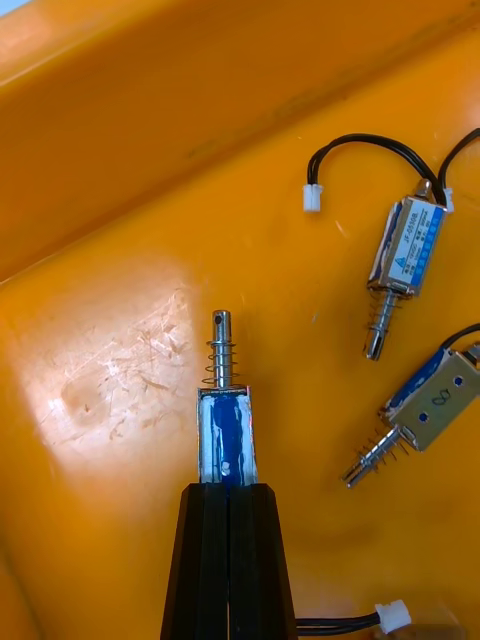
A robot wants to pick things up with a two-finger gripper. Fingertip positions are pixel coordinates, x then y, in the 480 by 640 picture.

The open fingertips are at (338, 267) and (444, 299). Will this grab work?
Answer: Yes

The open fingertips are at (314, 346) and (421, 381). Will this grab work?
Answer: No

